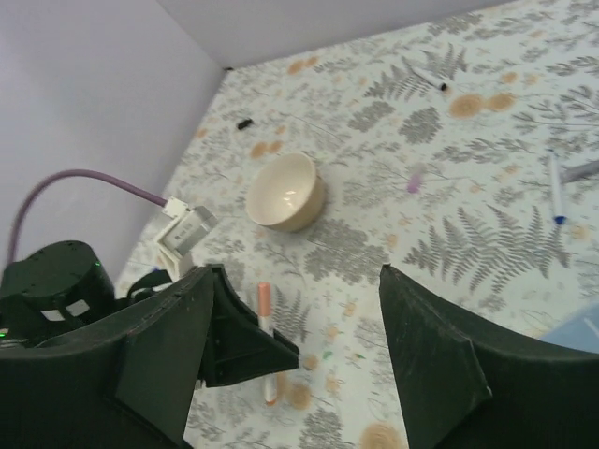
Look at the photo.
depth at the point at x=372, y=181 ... 0.50 m
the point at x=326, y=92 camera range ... 0.65 m
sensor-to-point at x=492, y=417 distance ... 0.06 m
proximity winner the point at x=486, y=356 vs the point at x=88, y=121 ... the point at x=486, y=356
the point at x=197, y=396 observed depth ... 0.50 m
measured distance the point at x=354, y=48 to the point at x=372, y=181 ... 0.31 m
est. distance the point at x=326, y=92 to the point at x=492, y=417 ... 0.65 m
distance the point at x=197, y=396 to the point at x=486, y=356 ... 0.51 m
